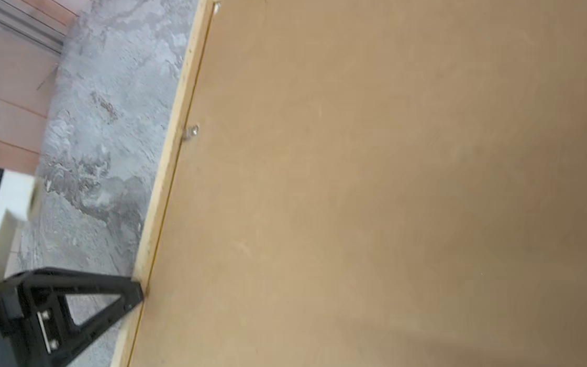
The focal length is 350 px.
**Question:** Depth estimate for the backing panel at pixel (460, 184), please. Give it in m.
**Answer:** 0.152

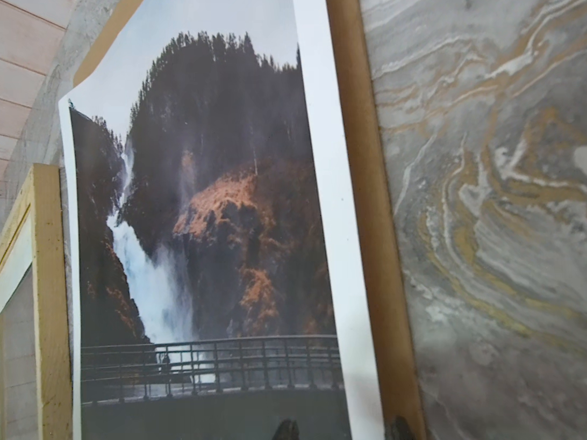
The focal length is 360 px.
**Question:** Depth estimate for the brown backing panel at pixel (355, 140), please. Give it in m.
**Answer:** 0.119

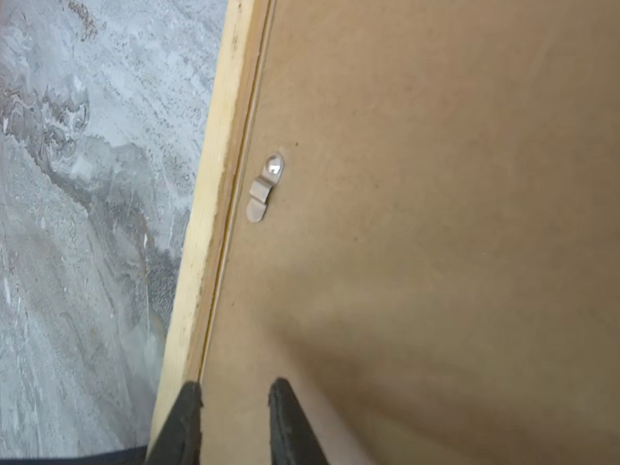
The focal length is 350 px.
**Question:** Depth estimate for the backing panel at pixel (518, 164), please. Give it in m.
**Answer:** 0.084

